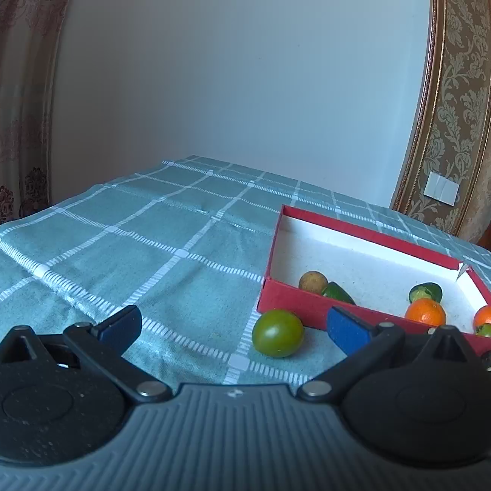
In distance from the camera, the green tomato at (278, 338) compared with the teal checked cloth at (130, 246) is closer.
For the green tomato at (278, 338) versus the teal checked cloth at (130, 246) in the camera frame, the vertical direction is down.
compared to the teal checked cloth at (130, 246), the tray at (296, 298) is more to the right in this shot.
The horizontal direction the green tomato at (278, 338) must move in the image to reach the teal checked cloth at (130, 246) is left.
